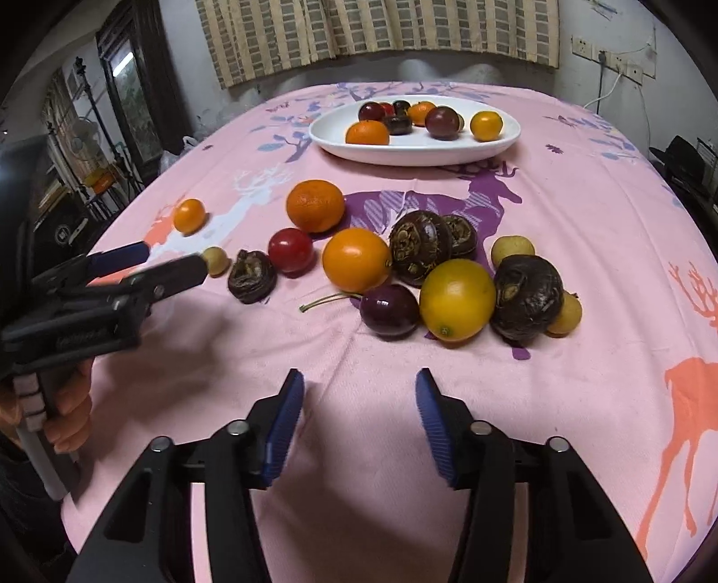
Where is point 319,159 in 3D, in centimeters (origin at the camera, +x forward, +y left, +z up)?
(28.1, 4.7, 16.6)

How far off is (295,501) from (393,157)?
25.1 cm

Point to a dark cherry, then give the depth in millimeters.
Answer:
(390,311), 129 millimeters

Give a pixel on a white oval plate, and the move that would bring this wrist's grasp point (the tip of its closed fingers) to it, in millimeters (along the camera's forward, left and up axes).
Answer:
(418, 150), offset (71, -46, 164)

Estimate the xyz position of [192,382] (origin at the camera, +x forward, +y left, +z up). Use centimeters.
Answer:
(14.2, 10.3, -4.7)

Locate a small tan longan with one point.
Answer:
(213, 260)

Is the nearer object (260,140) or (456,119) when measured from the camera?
(456,119)

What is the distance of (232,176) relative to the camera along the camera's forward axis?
1.014ft

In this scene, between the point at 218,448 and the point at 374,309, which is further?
the point at 374,309

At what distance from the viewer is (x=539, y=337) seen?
12.5 centimetres

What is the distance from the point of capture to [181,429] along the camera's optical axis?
0.124 m

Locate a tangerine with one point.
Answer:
(315,205)

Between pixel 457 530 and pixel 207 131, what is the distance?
5.949 ft

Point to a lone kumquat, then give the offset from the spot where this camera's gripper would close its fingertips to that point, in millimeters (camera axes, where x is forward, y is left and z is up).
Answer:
(189,215), offset (106, 178, 130)

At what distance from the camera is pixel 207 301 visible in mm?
181

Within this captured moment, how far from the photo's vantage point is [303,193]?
0.184 meters

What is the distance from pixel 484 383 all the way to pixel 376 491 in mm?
70

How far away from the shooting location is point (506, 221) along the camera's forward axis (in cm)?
18.2

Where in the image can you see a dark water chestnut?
[252,276]

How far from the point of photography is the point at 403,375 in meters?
0.129

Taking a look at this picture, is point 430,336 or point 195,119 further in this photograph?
point 195,119

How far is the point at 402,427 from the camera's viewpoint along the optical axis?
0.374ft

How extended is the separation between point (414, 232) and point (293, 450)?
0.411 feet
